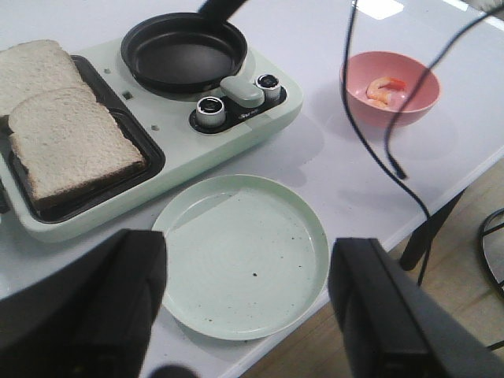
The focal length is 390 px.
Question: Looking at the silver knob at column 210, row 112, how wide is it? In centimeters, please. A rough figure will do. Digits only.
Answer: 3

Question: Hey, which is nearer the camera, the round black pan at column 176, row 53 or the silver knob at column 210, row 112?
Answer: silver knob

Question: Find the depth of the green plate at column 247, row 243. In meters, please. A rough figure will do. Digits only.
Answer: 0.41

